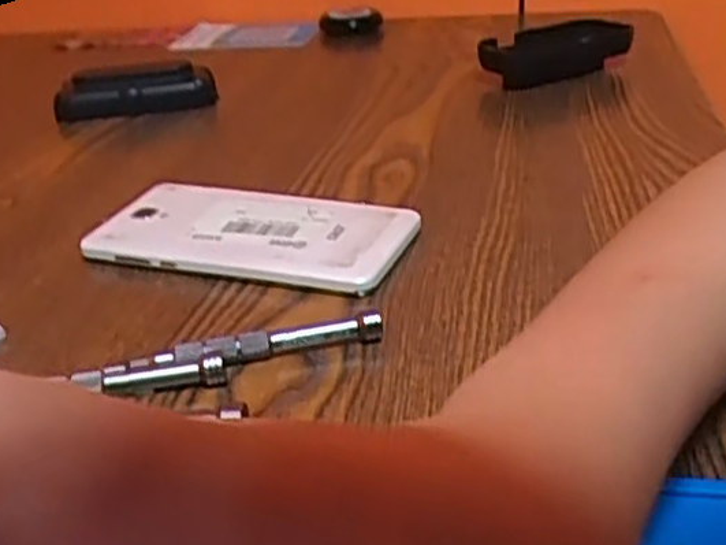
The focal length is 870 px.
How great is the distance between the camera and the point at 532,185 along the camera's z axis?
1.457ft

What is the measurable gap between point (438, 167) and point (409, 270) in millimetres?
112

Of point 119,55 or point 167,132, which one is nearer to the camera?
point 167,132

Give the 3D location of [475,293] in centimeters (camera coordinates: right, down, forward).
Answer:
(4.4, 0.8, 34.6)

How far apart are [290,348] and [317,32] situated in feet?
1.731

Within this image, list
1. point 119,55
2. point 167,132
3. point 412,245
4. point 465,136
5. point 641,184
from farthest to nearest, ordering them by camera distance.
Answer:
1. point 119,55
2. point 167,132
3. point 465,136
4. point 641,184
5. point 412,245

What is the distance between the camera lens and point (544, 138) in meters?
0.508

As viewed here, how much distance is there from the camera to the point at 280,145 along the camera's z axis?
0.568 meters

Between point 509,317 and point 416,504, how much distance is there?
218 millimetres

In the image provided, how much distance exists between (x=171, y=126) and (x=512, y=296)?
332 mm

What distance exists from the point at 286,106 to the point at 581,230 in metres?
0.275

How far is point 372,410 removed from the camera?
282mm

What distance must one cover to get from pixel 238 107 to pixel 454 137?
0.560 ft

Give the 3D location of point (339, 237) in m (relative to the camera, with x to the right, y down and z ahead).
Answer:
(-0.010, -0.015, 0.377)

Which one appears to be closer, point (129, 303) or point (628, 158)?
point (129, 303)

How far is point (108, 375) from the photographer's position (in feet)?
0.969

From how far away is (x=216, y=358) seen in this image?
0.965 ft

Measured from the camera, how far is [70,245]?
1.342ft

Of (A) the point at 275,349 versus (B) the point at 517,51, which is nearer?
(A) the point at 275,349

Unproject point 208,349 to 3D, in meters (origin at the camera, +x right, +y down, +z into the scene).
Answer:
(-0.054, 0.027, 0.303)

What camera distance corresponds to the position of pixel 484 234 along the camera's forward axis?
0.391 meters

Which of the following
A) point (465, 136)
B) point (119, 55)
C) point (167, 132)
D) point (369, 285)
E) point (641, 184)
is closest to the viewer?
point (369, 285)

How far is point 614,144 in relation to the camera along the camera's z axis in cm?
48.0
